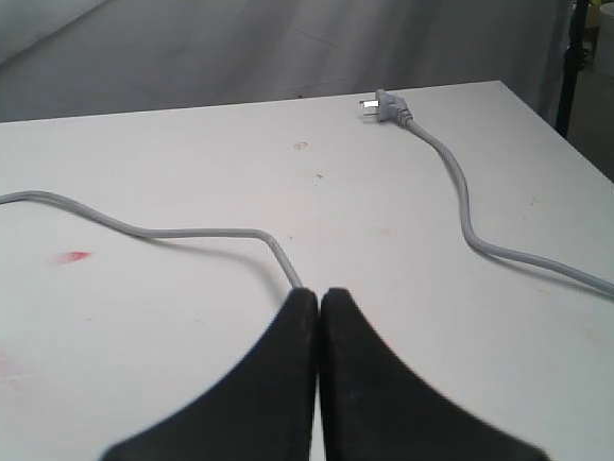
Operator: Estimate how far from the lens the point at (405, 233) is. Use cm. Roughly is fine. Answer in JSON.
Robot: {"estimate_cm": 44}
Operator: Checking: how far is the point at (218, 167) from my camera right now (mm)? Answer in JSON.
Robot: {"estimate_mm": 536}
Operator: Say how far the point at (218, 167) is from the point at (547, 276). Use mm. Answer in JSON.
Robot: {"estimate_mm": 322}
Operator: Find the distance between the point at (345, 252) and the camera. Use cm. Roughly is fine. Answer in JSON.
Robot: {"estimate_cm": 42}
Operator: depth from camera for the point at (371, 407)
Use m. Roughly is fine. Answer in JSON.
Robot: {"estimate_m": 0.07}
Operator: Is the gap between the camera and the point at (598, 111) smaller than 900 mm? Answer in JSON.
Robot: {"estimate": false}
